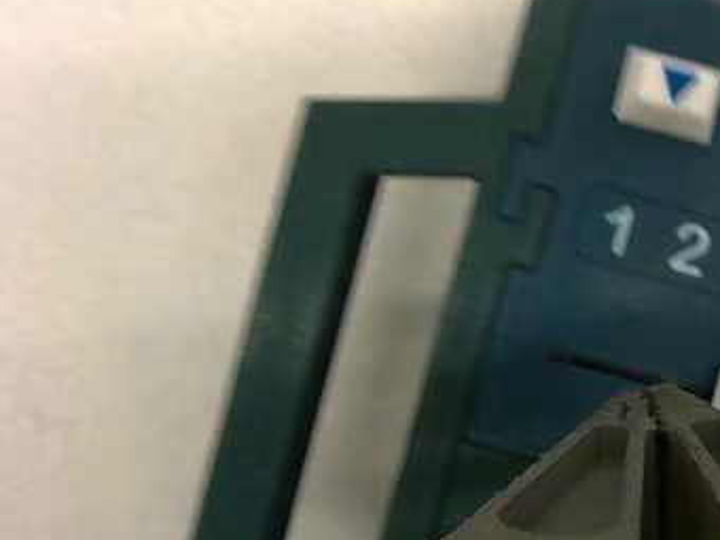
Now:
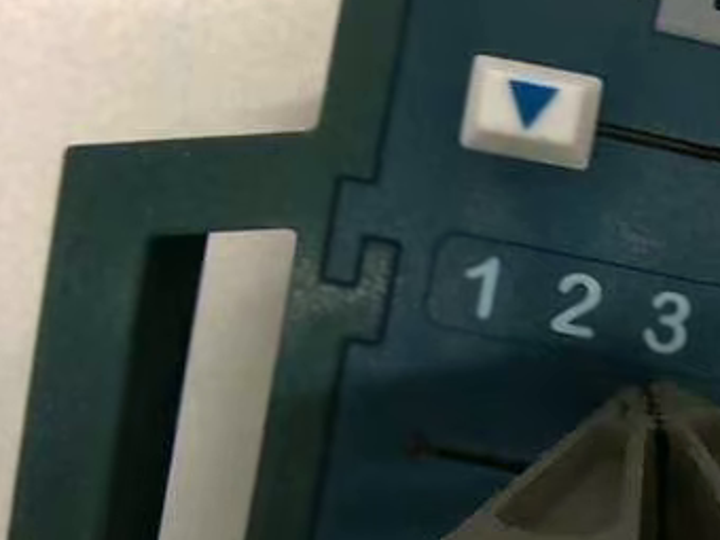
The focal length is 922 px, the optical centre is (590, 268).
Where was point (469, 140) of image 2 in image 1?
[620, 111]
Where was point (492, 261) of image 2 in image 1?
[627, 209]
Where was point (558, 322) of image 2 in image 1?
[675, 262]
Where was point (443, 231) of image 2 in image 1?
[592, 184]
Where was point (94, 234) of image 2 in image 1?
[321, 167]
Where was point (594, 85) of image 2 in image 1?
[717, 76]
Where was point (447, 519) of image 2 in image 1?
[576, 415]
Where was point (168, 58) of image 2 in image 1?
[321, 54]
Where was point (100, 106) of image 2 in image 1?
[260, 91]
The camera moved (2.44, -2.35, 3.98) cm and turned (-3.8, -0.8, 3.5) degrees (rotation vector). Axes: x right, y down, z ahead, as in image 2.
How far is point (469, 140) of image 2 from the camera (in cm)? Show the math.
In image 1: (620, 111)
Lens distortion: small
Without the rotation = (620, 111) rotated by (3.8, 0.8, -3.5) degrees = (622, 45)
Parallax in x = 622 - 469 = 153 px
Pixels from centre = 622 - 590 = 32 px
Depth = (focal length · move right - pixels from centre · move ahead) / parallax = (922 · 2.44 - 32 · 3.98) / 153 = (2249.68 - 127.36) / 153 = 2122.32 / 153 = 13.9 cm
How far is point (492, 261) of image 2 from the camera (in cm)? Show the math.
In image 1: (627, 209)
Lens distortion: small
Without the rotation = (627, 209) rotated by (3.8, 0.8, -3.5) degrees = (635, 145)
Parallax in x = 635 - 492 = 143 px
Pixels from centre = 635 - 590 = 45 px
Depth = (focal length · move right - pixels from centre · move ahead) / parallax = (922 · 2.44 - 45 · 3.98) / 143 = (2249.68 - 179.1) / 143 = 2070.58 / 143 = 14.5 cm
